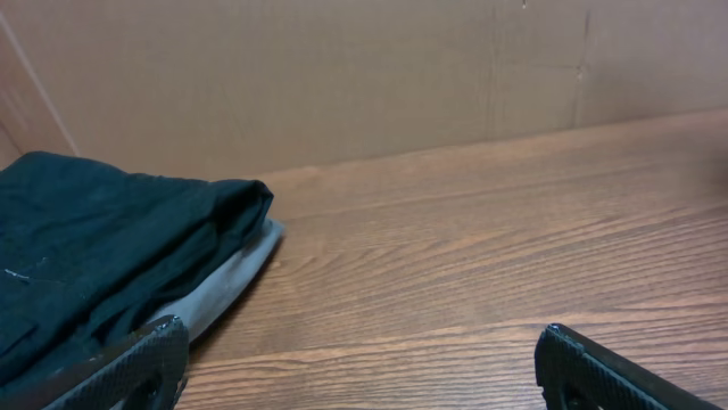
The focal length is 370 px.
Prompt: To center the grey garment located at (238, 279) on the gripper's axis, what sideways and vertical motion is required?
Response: Aligning the claw with the grey garment located at (238, 279) in the tool frame takes 0.116 metres to the left and 0.135 metres down.

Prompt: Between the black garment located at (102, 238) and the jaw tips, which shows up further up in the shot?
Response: In the shot, the black garment located at (102, 238) appears further up.

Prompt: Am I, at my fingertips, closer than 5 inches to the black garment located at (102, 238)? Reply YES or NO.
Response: NO.

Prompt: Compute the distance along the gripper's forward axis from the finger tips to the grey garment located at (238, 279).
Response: Along the gripper's pointing direction, the grey garment located at (238, 279) lies ahead of the fingertips by 0.200 metres.

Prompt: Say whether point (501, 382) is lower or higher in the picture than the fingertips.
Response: Point (501, 382) is lower in the picture.

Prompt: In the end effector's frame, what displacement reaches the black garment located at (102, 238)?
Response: Using the gripper's own axes, the move from the fingertips to the black garment located at (102, 238) is 0.219 metres to the left, 0.086 metres down and 0.190 metres forward.

